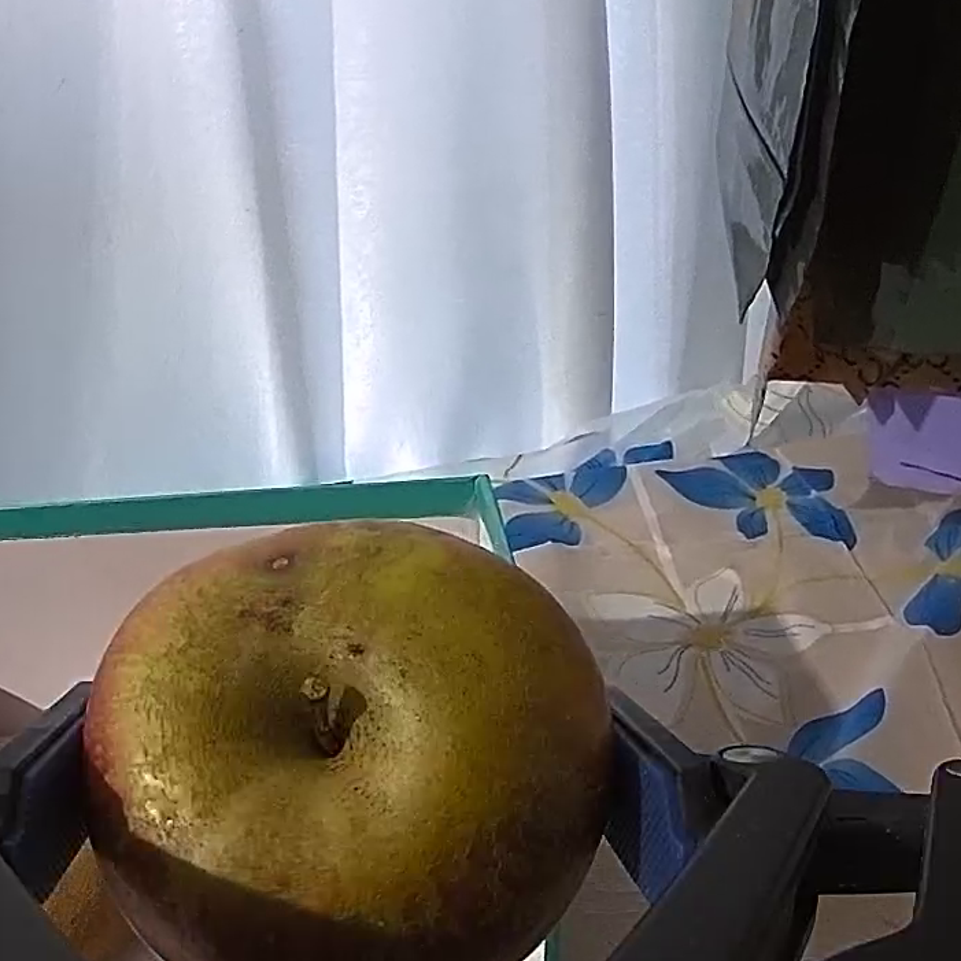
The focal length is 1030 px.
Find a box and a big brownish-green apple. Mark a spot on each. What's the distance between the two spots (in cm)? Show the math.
Box: pixel (15, 602), depth ~ 37.0 cm
Big brownish-green apple: pixel (350, 738), depth ~ 10.2 cm
Gap across the image ~ 12.6 cm
Depth gap = 37.0 - 10.2 = 26.8 cm
Distance = sqrt(gap across the image**2 + depth gap**2) = sqrt(12.6**2 + 26.8**2) = 29.6 cm
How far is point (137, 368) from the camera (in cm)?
52.8
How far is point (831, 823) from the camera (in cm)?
8.2
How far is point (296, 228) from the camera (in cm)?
51.0
